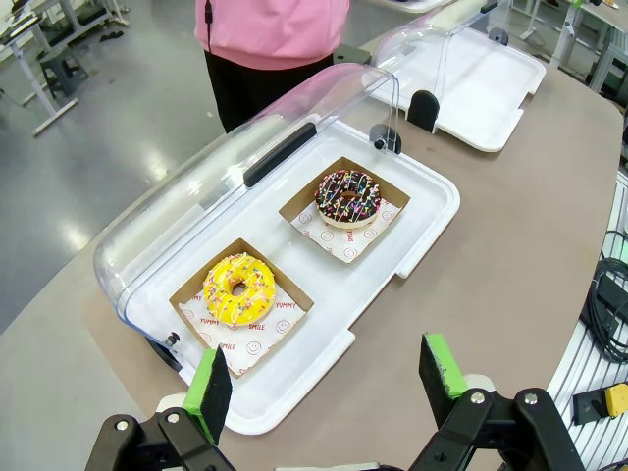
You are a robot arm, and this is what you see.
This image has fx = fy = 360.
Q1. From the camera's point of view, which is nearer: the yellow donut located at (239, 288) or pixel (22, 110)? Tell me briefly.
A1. Looks like the yellow donut located at (239, 288).

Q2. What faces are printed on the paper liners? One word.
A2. Smileys

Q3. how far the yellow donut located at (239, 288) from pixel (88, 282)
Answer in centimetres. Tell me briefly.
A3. Somewhere around 28.4 cm.

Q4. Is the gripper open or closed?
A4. It is open.

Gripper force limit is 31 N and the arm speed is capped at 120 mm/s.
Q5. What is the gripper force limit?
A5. The gripper force limit is 31 N.

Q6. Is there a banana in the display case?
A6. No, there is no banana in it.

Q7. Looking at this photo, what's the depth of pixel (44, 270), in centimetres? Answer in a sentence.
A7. It's 146.8 cm away.

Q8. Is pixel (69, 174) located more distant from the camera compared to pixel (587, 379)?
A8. yes

